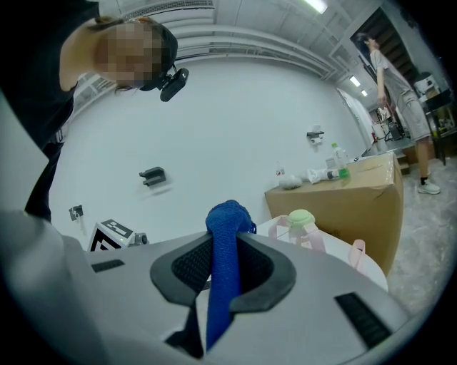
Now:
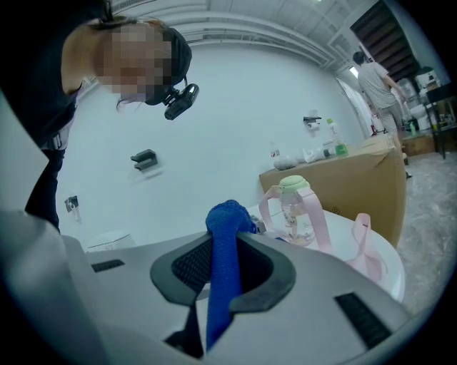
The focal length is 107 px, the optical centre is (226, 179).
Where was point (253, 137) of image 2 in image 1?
[259, 155]
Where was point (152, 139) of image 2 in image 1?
[161, 156]
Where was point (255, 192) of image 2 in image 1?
[261, 209]
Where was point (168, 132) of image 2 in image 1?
[177, 147]
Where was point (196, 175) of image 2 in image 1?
[203, 192]
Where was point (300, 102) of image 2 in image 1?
[304, 117]
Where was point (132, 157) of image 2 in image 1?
[141, 174]
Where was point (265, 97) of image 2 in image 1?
[270, 113]
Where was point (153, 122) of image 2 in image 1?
[161, 136]
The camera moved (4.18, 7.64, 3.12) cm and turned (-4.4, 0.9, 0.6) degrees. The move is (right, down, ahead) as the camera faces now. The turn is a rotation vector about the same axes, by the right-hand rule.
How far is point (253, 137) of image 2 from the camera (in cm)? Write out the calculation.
In image 1: (259, 155)
Lens distortion: small
With the camera's turn undone = (259, 155) rotated by (4.4, -0.9, -0.6) degrees = (258, 146)
Shift in y = 146 - 137 = 9 px, too small to triangulate
Depth by eye: about 89.8 cm
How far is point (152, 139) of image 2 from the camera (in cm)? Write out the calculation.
In image 1: (161, 156)
Lens distortion: too large to triangulate
Depth by eye: about 75.9 cm
